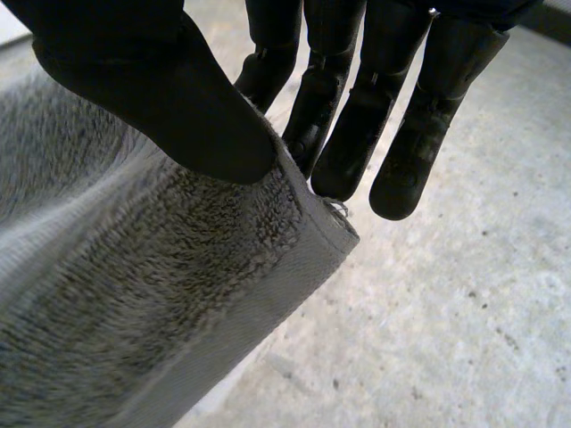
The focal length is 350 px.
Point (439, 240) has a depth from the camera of 0.599 m.
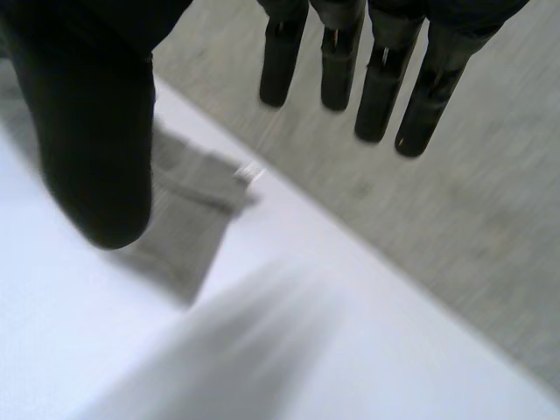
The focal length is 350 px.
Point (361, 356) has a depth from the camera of 0.418 m.
